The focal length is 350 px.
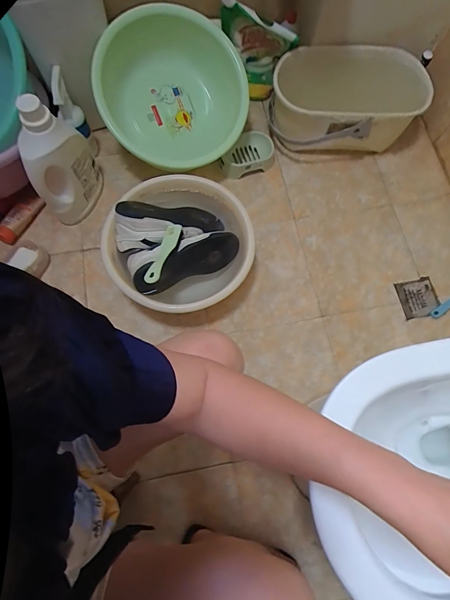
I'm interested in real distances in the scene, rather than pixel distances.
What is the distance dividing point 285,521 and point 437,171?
1023mm

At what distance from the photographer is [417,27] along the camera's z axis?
89.6 centimetres

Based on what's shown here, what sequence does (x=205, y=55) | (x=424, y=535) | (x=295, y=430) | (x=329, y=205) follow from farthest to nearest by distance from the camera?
1. (x=329, y=205)
2. (x=205, y=55)
3. (x=295, y=430)
4. (x=424, y=535)

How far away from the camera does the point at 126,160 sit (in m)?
0.946

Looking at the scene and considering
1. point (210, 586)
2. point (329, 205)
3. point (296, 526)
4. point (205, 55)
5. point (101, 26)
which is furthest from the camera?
point (329, 205)

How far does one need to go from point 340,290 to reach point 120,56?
0.756 meters

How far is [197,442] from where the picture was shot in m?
0.787

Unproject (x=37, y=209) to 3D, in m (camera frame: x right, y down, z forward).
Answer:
(-0.464, -0.224, 0.864)

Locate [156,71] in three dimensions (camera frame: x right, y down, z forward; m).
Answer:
(-0.168, -0.555, 0.847)

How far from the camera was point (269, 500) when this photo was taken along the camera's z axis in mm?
765

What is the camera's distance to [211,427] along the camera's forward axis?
332 millimetres

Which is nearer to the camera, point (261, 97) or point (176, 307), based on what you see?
point (176, 307)

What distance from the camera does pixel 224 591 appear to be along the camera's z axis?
1.167ft

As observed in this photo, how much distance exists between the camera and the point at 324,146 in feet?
3.247

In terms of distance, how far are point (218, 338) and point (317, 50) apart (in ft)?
2.820

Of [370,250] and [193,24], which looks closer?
[193,24]

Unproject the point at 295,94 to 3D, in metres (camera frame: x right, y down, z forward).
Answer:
(0.196, -0.570, 0.967)

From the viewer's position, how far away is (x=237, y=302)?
904 millimetres

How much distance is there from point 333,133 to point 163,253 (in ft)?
1.925

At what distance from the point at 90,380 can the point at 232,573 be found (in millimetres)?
257

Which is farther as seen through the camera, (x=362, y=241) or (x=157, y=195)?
(x=362, y=241)

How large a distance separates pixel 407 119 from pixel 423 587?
3.184 ft

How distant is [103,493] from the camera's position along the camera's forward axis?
474mm
